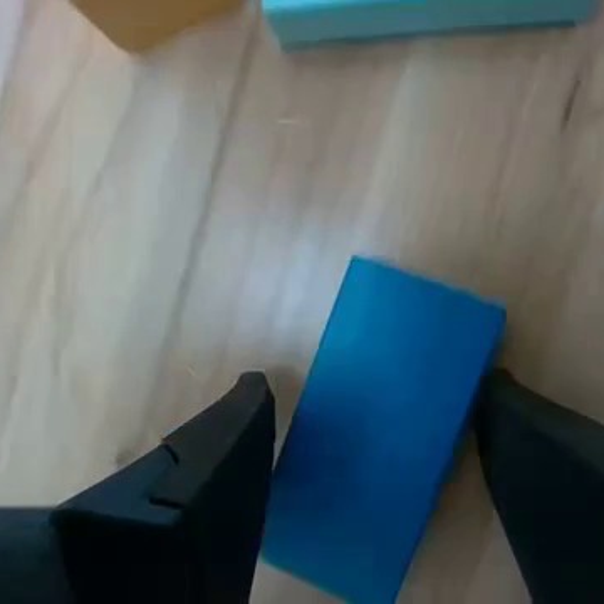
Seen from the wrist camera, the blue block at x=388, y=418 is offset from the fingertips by 0.1cm right.
